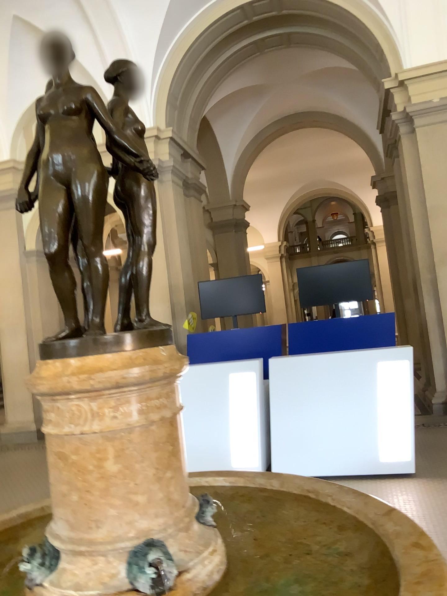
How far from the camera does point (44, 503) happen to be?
2236mm

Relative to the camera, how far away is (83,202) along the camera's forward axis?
151cm

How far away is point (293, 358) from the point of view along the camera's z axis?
473cm

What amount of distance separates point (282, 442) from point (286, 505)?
264 centimetres

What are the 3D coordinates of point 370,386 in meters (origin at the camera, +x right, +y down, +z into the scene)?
(1.33, 0.83, 4.55)

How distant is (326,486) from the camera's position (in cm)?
216

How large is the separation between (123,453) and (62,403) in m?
0.24

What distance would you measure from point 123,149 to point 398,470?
402 centimetres

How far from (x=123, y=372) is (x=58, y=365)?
0.19 m

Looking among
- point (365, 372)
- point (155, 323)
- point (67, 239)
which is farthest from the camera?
point (365, 372)

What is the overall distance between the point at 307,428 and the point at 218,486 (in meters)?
2.43

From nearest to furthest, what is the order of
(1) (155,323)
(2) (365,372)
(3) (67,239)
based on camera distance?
(3) (67,239) → (1) (155,323) → (2) (365,372)

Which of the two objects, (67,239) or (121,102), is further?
(121,102)

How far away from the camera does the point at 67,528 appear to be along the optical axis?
4.86ft

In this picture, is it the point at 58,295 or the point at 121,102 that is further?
the point at 121,102

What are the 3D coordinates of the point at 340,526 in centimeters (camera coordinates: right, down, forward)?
(45, 89, 192)

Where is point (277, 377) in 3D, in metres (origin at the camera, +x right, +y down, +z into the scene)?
(0.50, 0.77, 4.75)

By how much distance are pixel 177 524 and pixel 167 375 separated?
1.53ft

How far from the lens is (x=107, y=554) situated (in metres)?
1.44

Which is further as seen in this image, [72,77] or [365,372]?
[365,372]

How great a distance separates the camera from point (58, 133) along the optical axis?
1.54 m

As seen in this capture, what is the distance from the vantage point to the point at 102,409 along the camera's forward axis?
148cm

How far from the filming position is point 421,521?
3502 millimetres
